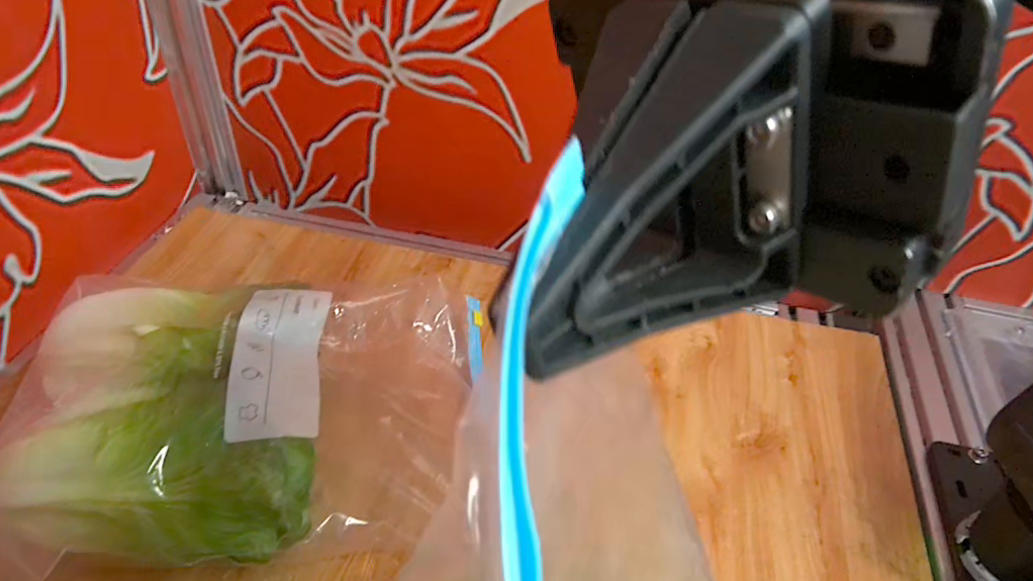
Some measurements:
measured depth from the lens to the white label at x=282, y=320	45.7 cm
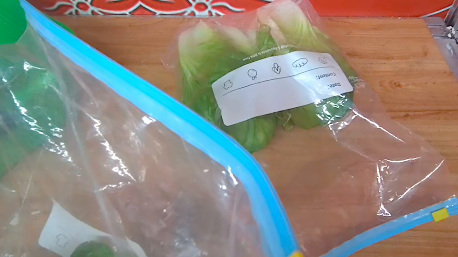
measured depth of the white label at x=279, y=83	31.1 cm
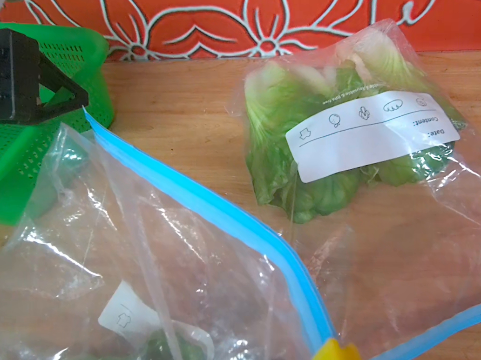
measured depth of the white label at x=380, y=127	27.1 cm
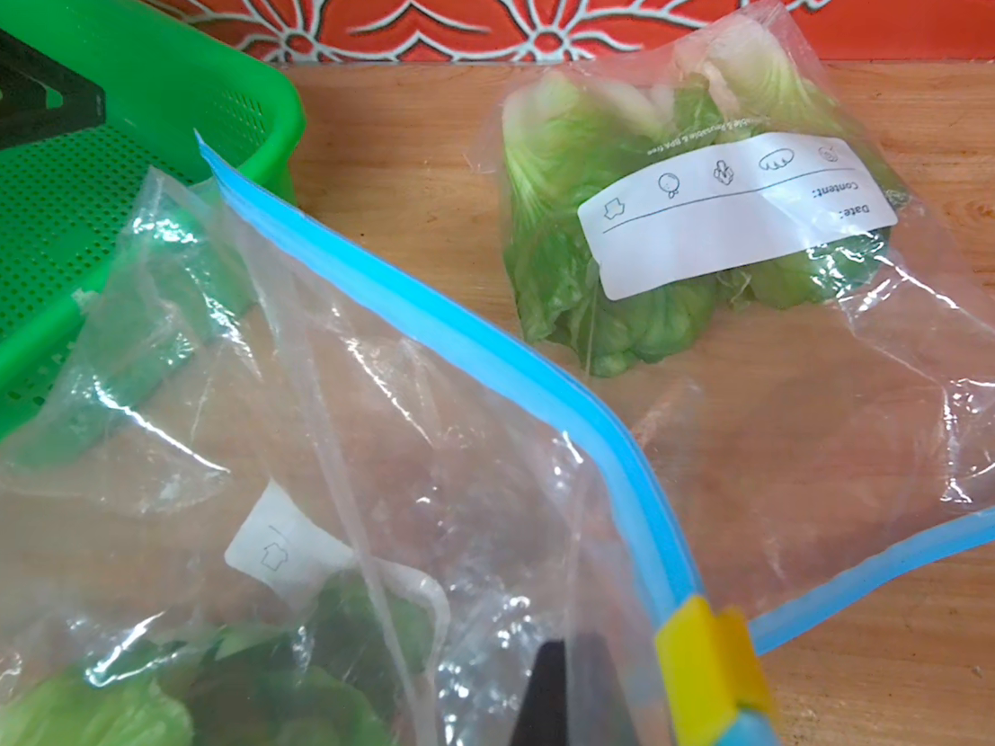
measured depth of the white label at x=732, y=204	27.9 cm
